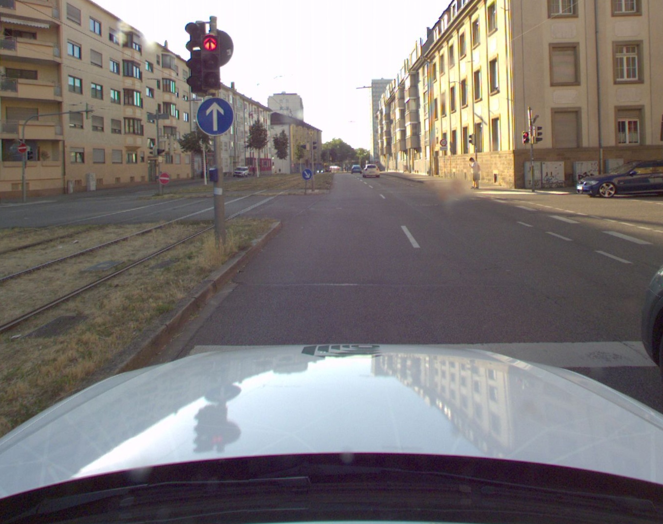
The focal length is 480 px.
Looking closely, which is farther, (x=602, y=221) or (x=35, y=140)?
(x=35, y=140)

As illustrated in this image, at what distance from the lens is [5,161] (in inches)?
1224

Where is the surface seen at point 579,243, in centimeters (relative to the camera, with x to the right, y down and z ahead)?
(456, -35, 882)

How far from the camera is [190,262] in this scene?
6953 millimetres

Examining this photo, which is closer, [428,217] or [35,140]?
[428,217]

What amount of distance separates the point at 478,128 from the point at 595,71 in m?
8.33

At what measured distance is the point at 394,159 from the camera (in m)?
75.7

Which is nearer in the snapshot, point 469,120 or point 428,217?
point 428,217

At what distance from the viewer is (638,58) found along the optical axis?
23.3 meters

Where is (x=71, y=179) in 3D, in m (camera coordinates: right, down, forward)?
(-19.97, -6.35, 36.39)

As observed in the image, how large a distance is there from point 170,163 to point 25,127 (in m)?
25.1

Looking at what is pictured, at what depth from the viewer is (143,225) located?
12740 mm

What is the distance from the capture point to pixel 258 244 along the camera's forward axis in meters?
8.61

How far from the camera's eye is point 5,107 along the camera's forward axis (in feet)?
105

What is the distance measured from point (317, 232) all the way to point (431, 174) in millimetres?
36240

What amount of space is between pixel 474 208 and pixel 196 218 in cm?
855

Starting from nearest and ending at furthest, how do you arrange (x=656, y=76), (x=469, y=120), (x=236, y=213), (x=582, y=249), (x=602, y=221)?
(x=582, y=249)
(x=602, y=221)
(x=236, y=213)
(x=656, y=76)
(x=469, y=120)

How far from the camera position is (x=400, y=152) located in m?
68.1

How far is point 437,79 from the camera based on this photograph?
40.1 metres

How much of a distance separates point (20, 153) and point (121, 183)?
1711 cm

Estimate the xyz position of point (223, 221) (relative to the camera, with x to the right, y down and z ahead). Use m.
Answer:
(-2.81, -1.07, 12.59)

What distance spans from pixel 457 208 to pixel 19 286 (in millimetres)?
12140

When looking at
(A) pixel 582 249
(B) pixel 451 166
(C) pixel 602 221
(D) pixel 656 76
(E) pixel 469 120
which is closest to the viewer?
(A) pixel 582 249
